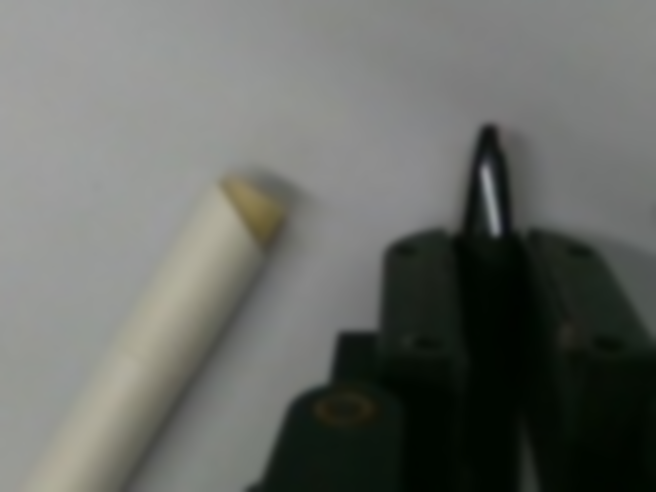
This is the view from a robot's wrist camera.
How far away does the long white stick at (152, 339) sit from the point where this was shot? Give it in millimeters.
~111 mm

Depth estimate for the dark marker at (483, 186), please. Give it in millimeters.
~101 mm

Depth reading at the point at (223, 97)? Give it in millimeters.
~120 mm

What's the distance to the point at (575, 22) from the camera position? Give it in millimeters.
~111 mm

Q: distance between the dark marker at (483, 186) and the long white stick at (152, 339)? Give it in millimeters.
~52 mm

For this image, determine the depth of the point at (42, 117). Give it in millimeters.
~125 mm

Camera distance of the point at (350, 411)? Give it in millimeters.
~72 mm

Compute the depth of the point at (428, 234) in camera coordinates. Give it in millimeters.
~101 mm

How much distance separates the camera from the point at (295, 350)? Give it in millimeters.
~115 mm

